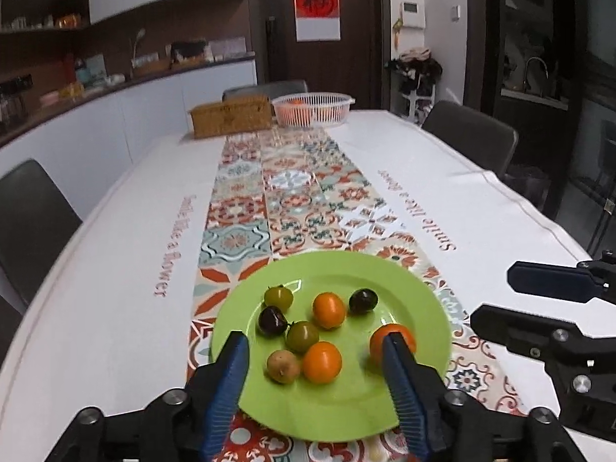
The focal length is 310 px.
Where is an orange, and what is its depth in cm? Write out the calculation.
Location: (323, 359)
Endpoints: (307, 378), (336, 348)
Size in pixels = √((336 − 307)² + (378 − 348)²) = 42 px
True size ≈ 3.4 cm
Depth = focal length × true size / size in pixels = 310 × 3.4 / 42 = 25.1 cm
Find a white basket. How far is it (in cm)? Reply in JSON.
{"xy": [309, 108], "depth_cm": 87.8}
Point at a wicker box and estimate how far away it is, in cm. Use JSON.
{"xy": [249, 113], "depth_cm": 87.4}
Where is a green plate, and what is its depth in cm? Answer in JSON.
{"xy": [353, 407], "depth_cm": 22.1}
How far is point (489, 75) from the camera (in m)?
1.460
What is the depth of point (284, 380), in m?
0.239
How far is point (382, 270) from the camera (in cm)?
33.9
